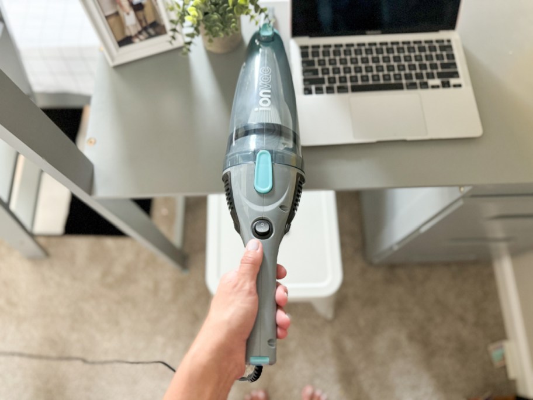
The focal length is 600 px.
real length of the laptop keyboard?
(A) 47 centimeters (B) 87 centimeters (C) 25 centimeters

C

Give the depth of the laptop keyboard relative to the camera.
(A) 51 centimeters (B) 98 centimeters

B

